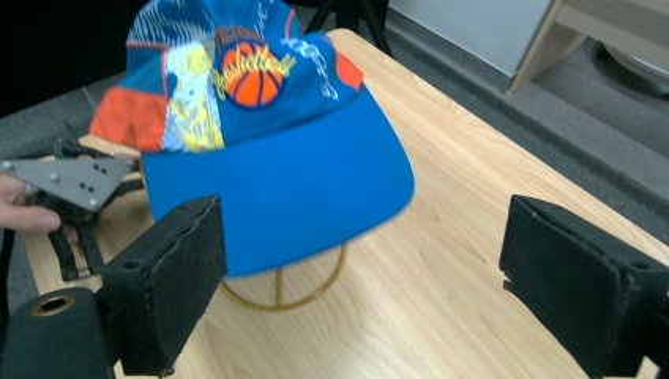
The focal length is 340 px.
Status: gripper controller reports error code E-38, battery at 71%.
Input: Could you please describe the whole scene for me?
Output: A blue cap with a colourful patterned crown and a basketball design rests on a round wire stand on a light wood-grain table. Black gripper jaws reach in from the lower left and right, and a hand holds a grey and black device at the left edge. Behind the table there is a grey floor and part of some pale furniture.
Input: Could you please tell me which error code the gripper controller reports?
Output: Error code E-38.
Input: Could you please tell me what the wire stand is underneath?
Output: The wire stand is under the blue cap.
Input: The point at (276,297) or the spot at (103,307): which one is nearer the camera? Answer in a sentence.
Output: Out of the point at (276,297) and the spot at (103,307), closest to the camera is the spot at (103,307).
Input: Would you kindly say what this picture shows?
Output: It shows a blue cap with a basketball design on a wire stand on a light wooden table, seen between black gripper jaws.
